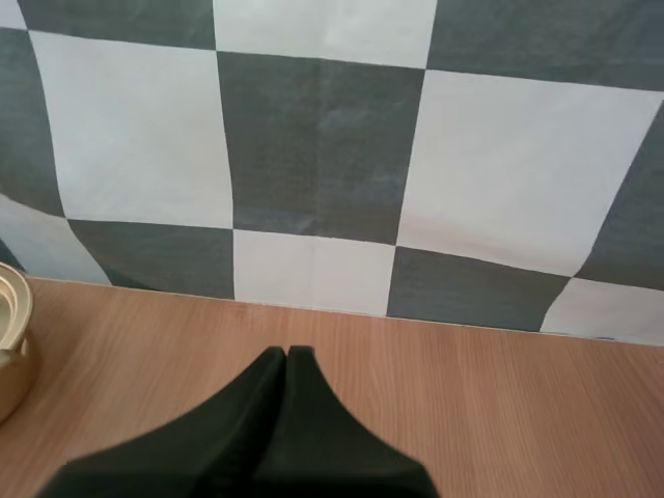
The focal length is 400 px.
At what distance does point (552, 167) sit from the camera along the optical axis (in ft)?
1.00

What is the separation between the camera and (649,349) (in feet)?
1.30

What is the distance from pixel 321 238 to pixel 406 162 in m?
0.11

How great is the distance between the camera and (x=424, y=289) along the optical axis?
15.67 inches

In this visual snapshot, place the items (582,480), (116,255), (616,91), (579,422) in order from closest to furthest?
(616,91), (582,480), (579,422), (116,255)

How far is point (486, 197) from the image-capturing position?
1.085ft

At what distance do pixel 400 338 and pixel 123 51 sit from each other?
1.127 feet

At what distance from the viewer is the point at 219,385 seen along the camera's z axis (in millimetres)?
348

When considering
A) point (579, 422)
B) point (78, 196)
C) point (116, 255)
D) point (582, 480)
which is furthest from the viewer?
point (116, 255)

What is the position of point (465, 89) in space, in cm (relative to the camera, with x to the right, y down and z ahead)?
(9.5, -11.8, 29.0)

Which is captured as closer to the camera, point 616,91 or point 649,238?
point 616,91

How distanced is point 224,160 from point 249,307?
0.494 feet

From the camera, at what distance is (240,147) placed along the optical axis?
345 millimetres

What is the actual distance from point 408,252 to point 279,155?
0.483 feet

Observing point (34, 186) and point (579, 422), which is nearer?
point (579, 422)

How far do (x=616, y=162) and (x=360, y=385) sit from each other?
0.881 feet

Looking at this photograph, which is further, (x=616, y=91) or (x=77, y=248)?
(x=77, y=248)

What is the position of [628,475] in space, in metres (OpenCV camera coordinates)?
(0.227, 0.172, 0.309)

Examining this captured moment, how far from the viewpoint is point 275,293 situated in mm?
414

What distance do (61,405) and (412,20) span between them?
401 millimetres

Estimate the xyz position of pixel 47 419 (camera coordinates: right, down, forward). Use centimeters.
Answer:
(-22.9, 13.3, 31.8)

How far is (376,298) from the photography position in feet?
1.34

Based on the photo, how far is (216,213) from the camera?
38.1 cm
